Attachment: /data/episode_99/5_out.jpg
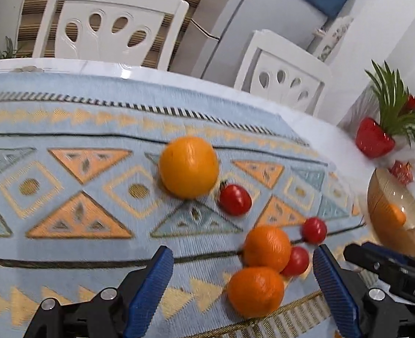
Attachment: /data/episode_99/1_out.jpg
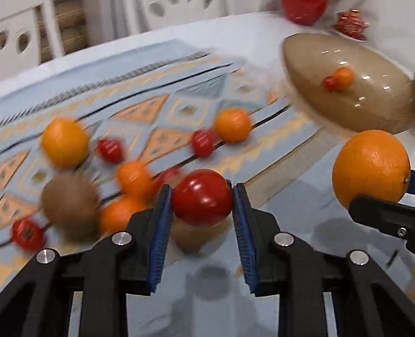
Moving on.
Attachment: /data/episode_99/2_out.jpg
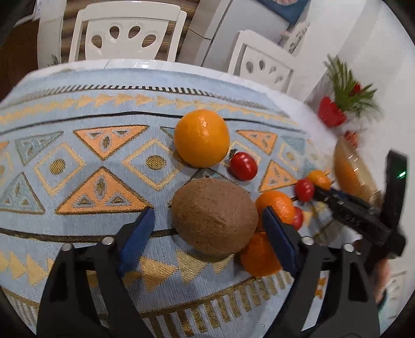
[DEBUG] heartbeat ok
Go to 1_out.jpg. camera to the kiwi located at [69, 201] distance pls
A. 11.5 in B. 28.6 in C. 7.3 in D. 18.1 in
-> C. 7.3 in
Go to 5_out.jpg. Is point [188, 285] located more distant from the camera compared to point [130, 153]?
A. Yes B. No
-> B. No
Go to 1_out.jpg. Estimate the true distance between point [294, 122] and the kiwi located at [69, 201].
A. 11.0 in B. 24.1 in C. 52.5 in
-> A. 11.0 in
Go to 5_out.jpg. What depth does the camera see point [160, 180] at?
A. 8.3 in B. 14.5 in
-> A. 8.3 in
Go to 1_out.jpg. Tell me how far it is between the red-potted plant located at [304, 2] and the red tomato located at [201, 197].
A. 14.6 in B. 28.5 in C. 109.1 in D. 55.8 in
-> B. 28.5 in
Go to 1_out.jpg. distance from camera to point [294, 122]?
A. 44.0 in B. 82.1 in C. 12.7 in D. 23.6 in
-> C. 12.7 in
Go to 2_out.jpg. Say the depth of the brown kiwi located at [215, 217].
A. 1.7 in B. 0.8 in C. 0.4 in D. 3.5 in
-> D. 3.5 in
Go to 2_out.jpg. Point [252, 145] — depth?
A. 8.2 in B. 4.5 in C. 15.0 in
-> A. 8.2 in
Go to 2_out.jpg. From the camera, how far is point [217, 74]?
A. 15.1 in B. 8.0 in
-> A. 15.1 in
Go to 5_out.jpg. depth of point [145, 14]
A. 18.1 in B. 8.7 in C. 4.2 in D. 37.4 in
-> A. 18.1 in
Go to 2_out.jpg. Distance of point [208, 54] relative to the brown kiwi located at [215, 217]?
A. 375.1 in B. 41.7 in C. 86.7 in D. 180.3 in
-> B. 41.7 in
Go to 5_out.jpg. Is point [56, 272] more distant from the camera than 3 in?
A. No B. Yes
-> B. Yes
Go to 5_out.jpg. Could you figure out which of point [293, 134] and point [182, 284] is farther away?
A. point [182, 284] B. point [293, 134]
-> B. point [293, 134]
